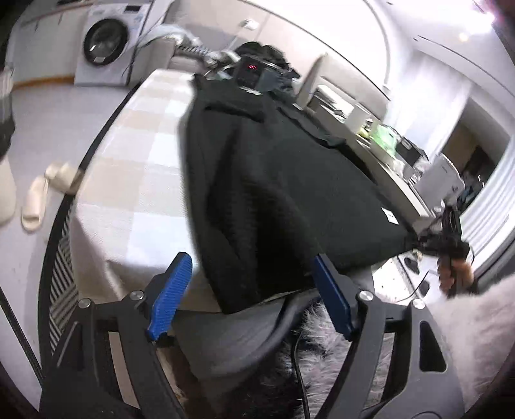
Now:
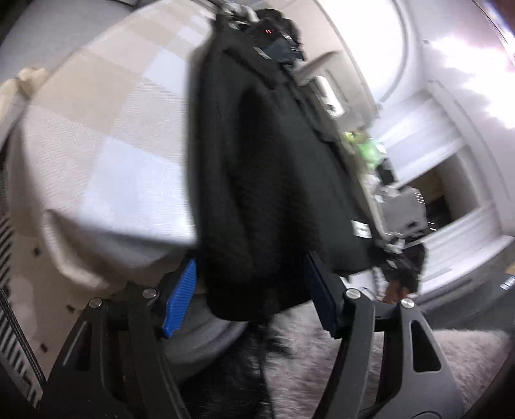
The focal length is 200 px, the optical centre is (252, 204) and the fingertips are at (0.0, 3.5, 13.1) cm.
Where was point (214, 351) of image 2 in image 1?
[258, 357]
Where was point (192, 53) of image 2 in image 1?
[179, 124]
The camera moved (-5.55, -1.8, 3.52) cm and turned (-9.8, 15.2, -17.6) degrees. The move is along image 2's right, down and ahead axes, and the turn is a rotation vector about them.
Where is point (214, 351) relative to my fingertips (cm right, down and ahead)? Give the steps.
Match in image 1: (258, 357)
Lens distortion: noticeable, but triangulation still works here
Without the rotation = (258, 357) rotated by (9.8, -15.2, 17.6) degrees = (167, 303)
Parallax in y = 303 - 351 = -48 px
Pixels from centre = 303 - 204 = 99 px
Depth = (focal length * move down - pixels from centre * move ahead) / parallax = (200 * (-1.8) - 99 * 3.52) / (-48) = (-360 - 348.48) / (-48) = -708.48 / (-48) = 14.8 cm
Right of the camera ~ -3.5 cm
Down from the camera ~ 13.7 cm
From the fingertips = (right, down, depth) - fingertips = (-3.5, 13.7, 14.8) - (0.0, 3.5, 13.1) = (-3.5, 10.2, 1.7) cm
Between the fingers? no
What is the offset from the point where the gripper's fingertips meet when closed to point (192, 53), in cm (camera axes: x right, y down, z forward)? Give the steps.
Match in image 1: (179, 124)
Lens distortion: too large to triangulate
Depth by eye ~ 18.6 cm
Right of the camera ~ -7.3 cm
Down from the camera ~ -18.5 cm
From the fingertips = (right, down, depth) - fingertips = (-7.3, -18.5, 18.6) - (0.0, 3.5, 13.1) = (-7.3, -22.0, 5.5) cm
Between the fingers? no
